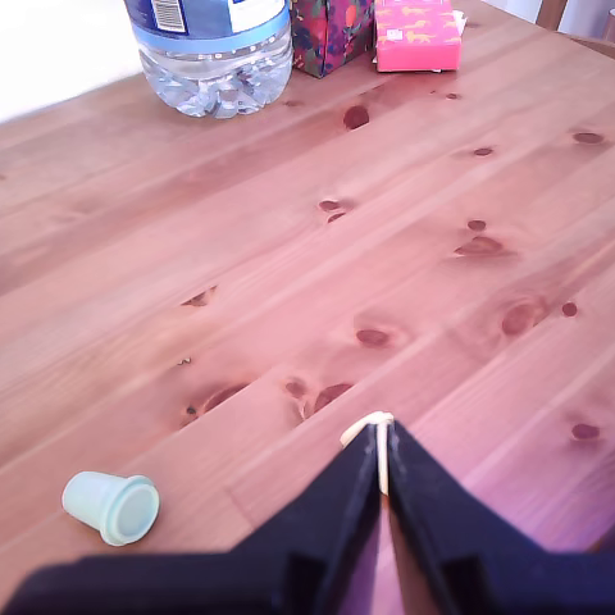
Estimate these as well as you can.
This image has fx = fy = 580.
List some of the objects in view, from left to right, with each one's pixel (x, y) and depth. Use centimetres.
- plastic water bottle: [215, 58]; 52.8 cm
- floral patterned box: [328, 35]; 60.4 cm
- pink box: [411, 35]; 62.2 cm

